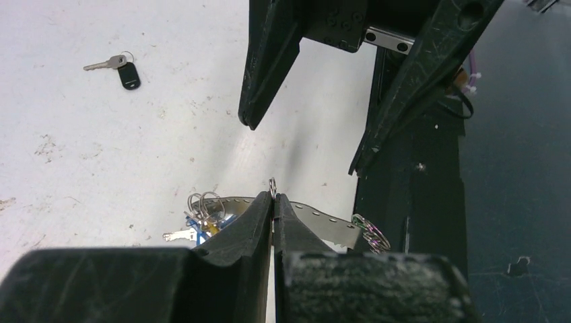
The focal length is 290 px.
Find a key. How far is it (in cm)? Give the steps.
Pixel: (187, 235)
Edge pixels: (163, 235), (196, 234)
Size in pixels = √((196 − 163)² + (235 − 234)²) = 33 px
Real size ≈ 3.3 cm
Distance from the camera = focal length × real size / size in pixels = 290 × 3.3 / 33 = 29.0 cm
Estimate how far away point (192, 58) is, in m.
0.406
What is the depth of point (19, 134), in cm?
32.5
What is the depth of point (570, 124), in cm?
43.5
